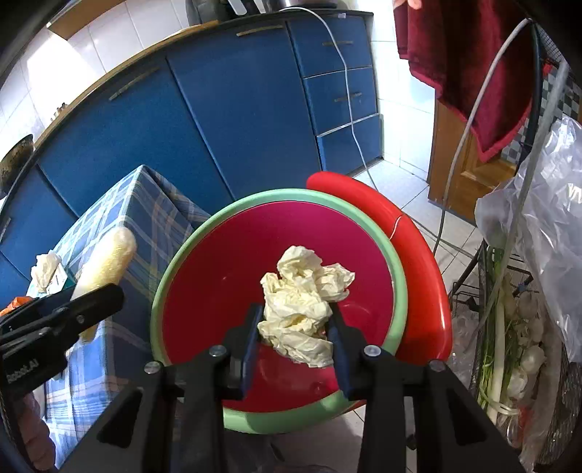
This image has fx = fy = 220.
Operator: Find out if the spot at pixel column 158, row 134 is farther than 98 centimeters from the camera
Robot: no
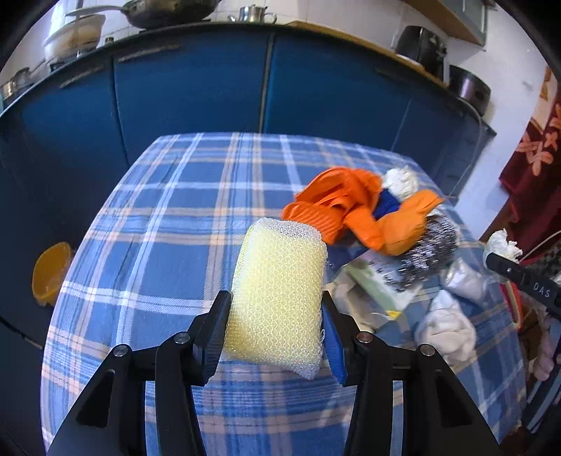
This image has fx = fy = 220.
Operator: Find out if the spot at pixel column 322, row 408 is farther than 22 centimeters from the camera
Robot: no
